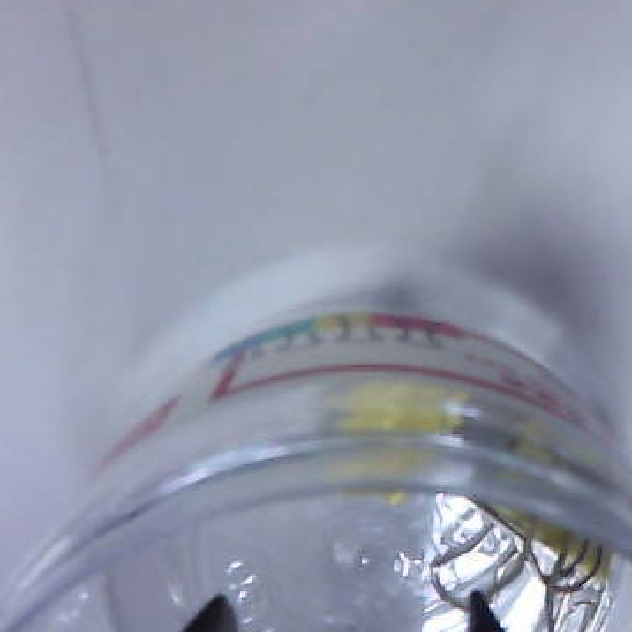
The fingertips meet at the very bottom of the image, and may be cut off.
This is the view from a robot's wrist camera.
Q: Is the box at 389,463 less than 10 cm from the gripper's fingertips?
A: Yes
